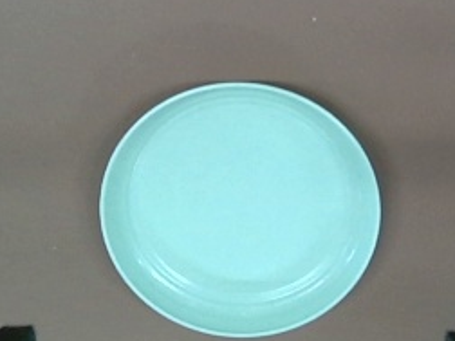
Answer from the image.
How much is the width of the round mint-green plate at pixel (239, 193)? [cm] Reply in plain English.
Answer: Looks like 19.9 cm.
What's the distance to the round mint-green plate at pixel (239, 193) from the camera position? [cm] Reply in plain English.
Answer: Maybe 51.4 cm.
